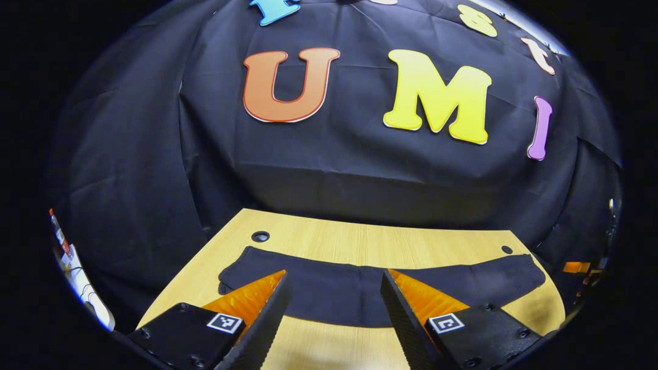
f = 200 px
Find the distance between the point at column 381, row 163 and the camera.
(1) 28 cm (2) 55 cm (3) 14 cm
(2) 55 cm
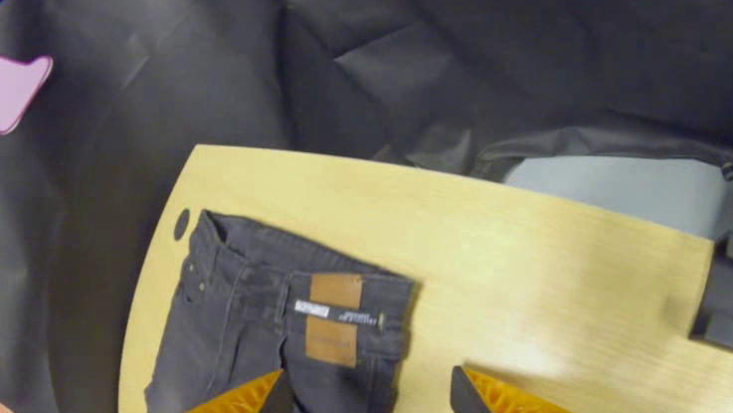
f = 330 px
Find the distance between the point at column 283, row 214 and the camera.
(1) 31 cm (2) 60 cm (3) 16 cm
(1) 31 cm
